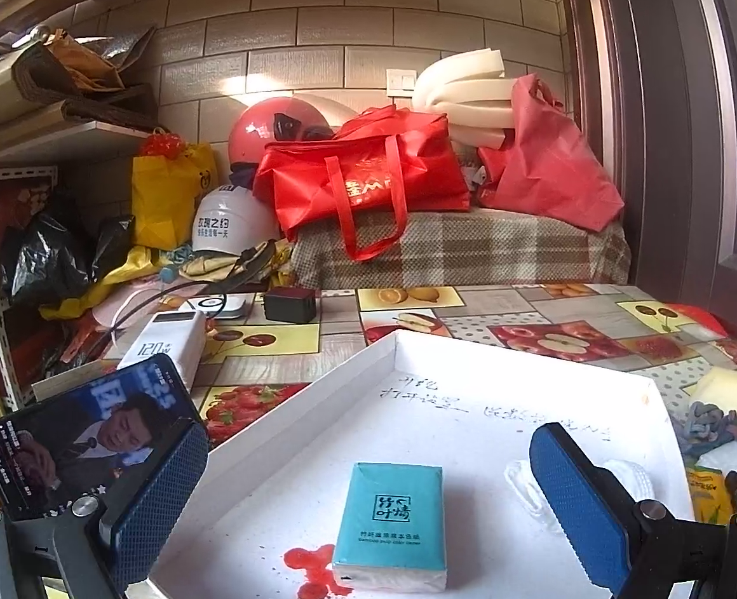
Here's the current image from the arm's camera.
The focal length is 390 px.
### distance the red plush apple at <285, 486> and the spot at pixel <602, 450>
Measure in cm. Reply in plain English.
There isn't a red plush apple in this view.

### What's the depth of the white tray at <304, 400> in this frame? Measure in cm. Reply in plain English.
26.2 centimeters.

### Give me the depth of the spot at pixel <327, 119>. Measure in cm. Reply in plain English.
87.7 centimeters or so.

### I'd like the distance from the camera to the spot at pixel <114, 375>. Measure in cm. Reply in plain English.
The camera is 21.8 centimeters from the spot at pixel <114, 375>.

